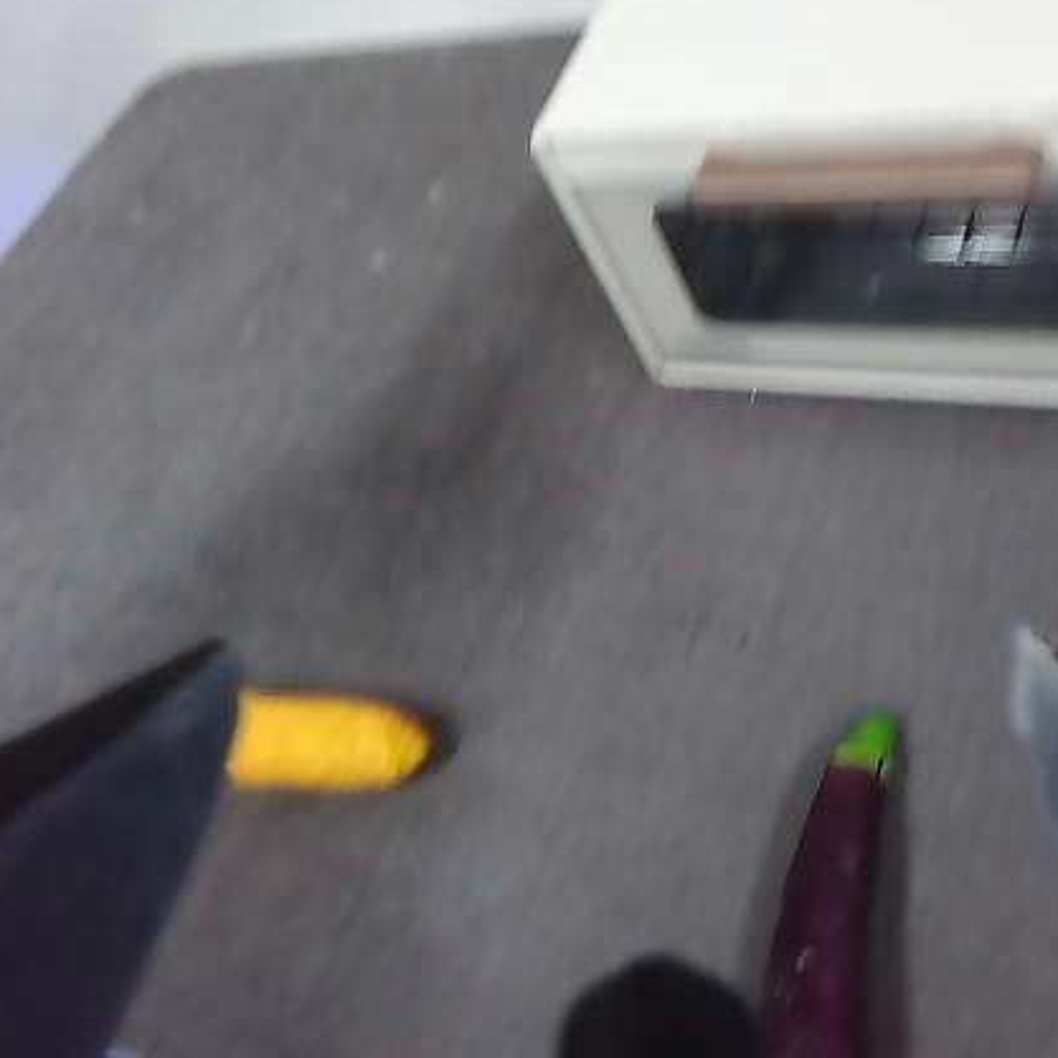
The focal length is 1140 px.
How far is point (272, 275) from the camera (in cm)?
84.5
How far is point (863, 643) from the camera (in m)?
0.525
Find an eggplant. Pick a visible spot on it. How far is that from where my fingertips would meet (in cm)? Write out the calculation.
Where the fingertips would meet: pixel (643, 666), depth ≈ 13.4 cm
Eggplant: pixel (813, 1000), depth ≈ 41.1 cm
Forward = object depth - fingertip depth = 41.1 - 13.4 = 27.7 cm
Right of the fingertips ≈ 6.0 cm
Down from the fingertips ≈ 17.3 cm
Straight-line distance = sqrt(forward^2 + right^2 + down^2) = sqrt(27.7^2 + 6.0^2 + 17.3^2) = 33.2 cm
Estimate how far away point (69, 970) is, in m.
0.096
